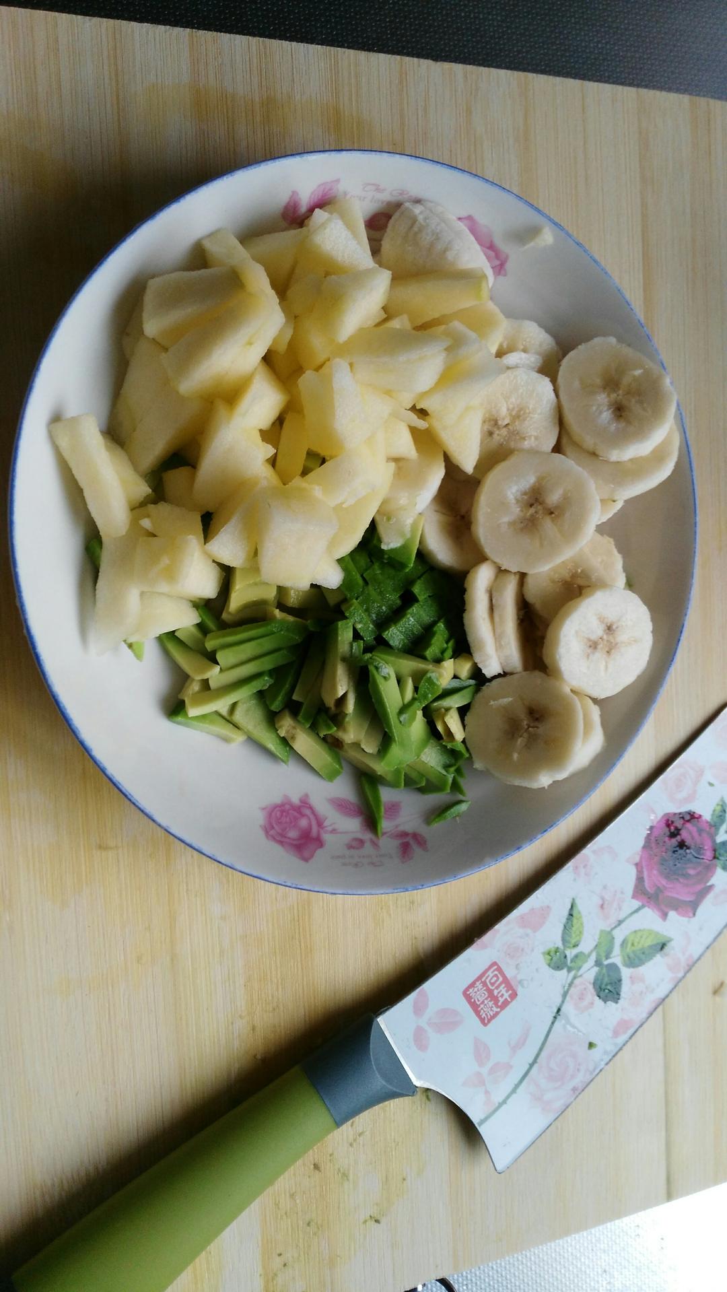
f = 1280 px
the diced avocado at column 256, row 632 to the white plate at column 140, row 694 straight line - 1.4 inches.
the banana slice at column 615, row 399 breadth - 1.3 inches.
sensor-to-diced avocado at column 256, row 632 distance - 13.7 inches.
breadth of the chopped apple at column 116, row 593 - 0.4 inches.
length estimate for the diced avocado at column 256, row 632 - 1.1 inches.
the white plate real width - 8.0 inches.
